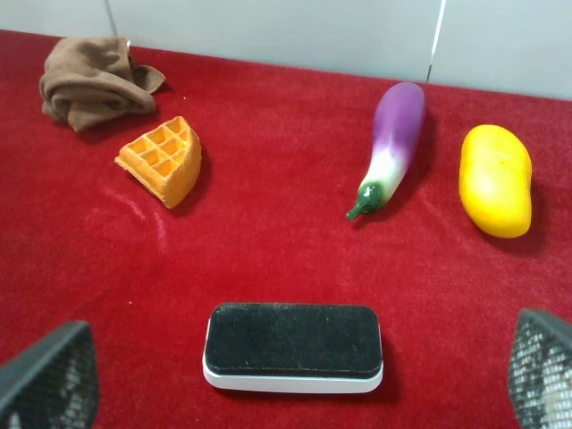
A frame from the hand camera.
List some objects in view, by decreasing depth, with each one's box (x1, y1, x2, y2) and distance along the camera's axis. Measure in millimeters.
- brown cloth: [40, 38, 165, 131], 563 mm
- purple eggplant: [347, 82, 425, 220], 535 mm
- waffle piece: [115, 116, 201, 208], 516 mm
- yellow mango: [458, 124, 532, 238], 475 mm
- black and white eraser: [203, 303, 383, 393], 387 mm

